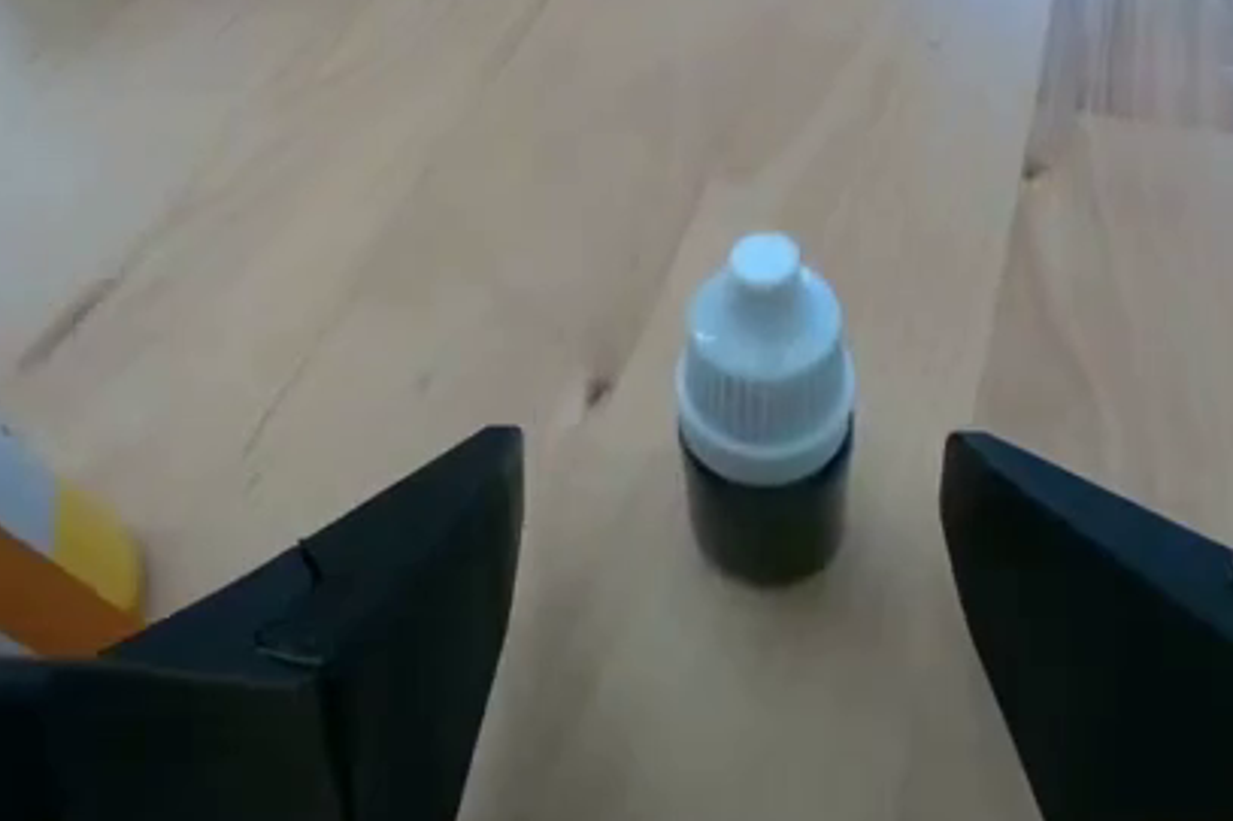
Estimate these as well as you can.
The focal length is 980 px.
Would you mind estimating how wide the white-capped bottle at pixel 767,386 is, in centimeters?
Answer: 1.7 centimeters, roughly.
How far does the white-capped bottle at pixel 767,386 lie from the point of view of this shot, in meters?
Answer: The camera is 0.089 meters from the white-capped bottle at pixel 767,386.
